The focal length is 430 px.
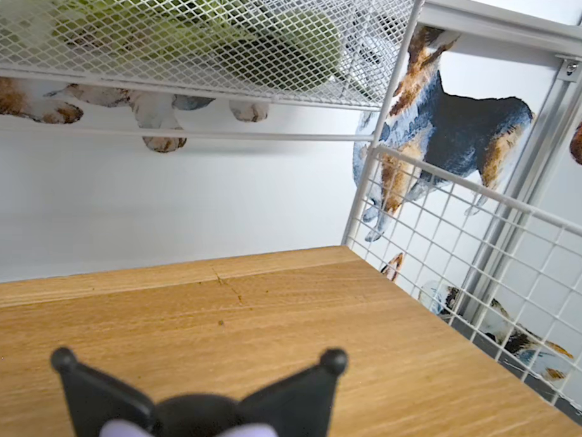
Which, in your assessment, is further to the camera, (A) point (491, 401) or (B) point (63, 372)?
(A) point (491, 401)

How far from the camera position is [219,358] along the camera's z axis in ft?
0.578

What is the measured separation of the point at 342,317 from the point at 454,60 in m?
0.470

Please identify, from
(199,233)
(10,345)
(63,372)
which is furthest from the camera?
(199,233)

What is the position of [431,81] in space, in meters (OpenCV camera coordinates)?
(0.169, -0.163, 0.590)

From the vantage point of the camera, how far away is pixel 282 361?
185mm

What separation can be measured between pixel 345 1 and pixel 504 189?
544 mm

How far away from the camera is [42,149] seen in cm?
35.2

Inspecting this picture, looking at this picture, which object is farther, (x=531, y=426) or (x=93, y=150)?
(x=93, y=150)

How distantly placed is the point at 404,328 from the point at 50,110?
32.3cm

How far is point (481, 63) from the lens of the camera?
62.4 centimetres

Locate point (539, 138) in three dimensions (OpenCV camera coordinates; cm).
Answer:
(35.7, -11.1, 72.7)

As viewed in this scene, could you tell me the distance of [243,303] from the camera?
8.45 inches

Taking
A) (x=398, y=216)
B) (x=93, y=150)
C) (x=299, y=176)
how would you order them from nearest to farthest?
1. (x=93, y=150)
2. (x=299, y=176)
3. (x=398, y=216)

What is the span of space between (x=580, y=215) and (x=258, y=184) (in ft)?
1.642

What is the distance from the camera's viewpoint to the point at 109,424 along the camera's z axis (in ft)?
0.220

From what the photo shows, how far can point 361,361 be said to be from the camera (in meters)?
0.199

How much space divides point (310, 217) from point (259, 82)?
26.6cm

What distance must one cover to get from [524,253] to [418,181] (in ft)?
0.807

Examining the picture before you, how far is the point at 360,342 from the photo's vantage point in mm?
211

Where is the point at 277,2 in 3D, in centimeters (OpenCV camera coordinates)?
(-1.2, -13.6, 29.0)

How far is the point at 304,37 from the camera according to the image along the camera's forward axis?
31.6 centimetres

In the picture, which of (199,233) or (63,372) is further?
(199,233)
